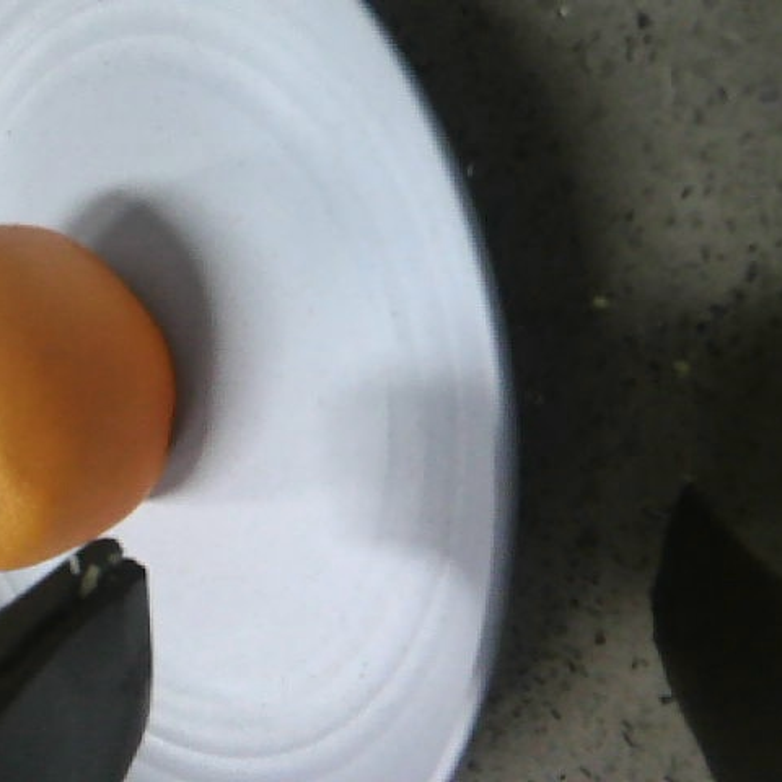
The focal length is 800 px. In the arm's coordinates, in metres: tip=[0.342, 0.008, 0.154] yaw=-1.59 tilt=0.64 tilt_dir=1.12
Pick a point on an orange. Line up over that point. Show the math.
Orange: pixel (20, 378)
Going straight down, the gripper lands at: (478, 546)
Error right in the image ≈ -0.081 m
Error up in the image ≈ 0.028 m
Image right, in the arm's axes = (cos(yaw), sin(yaw)) = (cos(-1.59), sin(-1.59)) = (-0.019, -1.000)
Image up, in the arm's axes = (-sin(yaw), cos(yaw)) = (1.000, -0.019)
Move = error right × image right + error up × image up = -0.081 × (-0.019, -1.000) + 0.028 × (1.000, -0.019) = (0.030, 0.080) m
New position = tip + move = (0.342, 0.008) + (0.030, 0.080) = (0.372, 0.088) m
Length of the move = √(0.030² + 0.080²) = 0.085 m
Already lined up (within 0.02 m)? 0.085 ≥ 0.02, so no
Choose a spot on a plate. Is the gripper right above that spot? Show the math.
Plate: pixel (241, 150)
Going straight down, the gripper lands at: (478, 546)
Error right in the image ≈ -0.060 m
Error up in the image ≈ 0.074 m
Image right, in the arm's axes = (cos(yaw), sin(yaw)) = (cos(-1.59), sin(-1.59)) = (-0.019, -1.000)
Image up, in the arm's axes = (-sin(yaw), cos(yaw)) = (1.000, -0.019)
Move = error right × image right + error up × image up = -0.060 × (-0.019, -1.000) + 0.074 × (1.000, -0.019) = (0.075, 0.059) m
New position = tip + move = (0.342, 0.008) + (0.075, 0.059) = (0.417, 0.067) m
Length of the move = √(0.075² + 0.059²) = 0.095 m
Lined up (within 0.02 m)? 0.095 ≥ 0.02, so no
